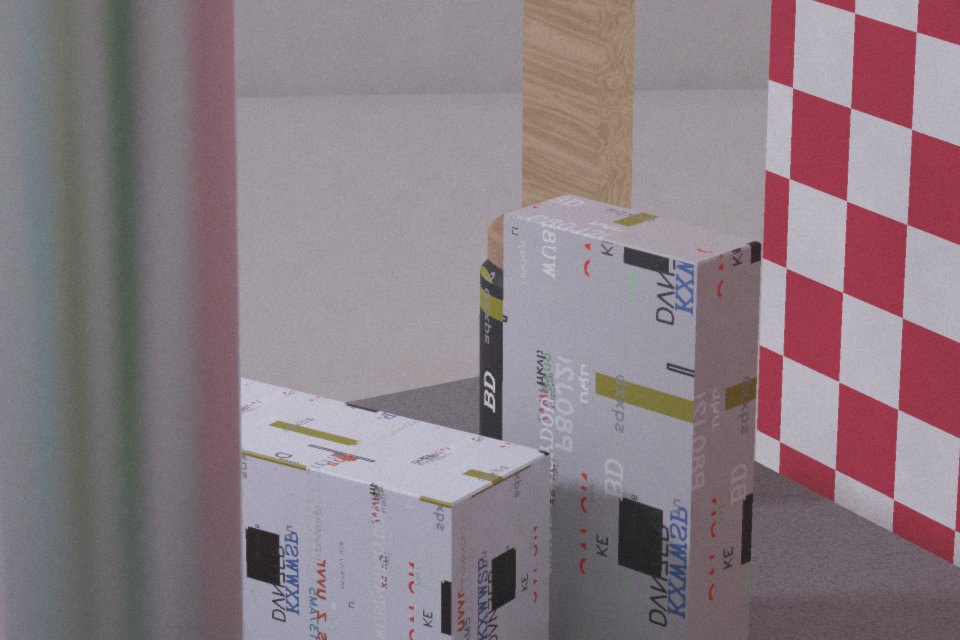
Input: What distance is there between the spot at pixel (580, 530) and the box near (636, 414)?
Output: 0.2 feet
Input: Give me the difference in range between the spot at pixel (493, 421) and the spot at pixel (693, 441), the first being farther.
Output: 0.7 feet
Input: Is it the spot at pixel (913, 81) or the box near (636, 414) that's closer to the camera?
Output: The box near (636, 414)
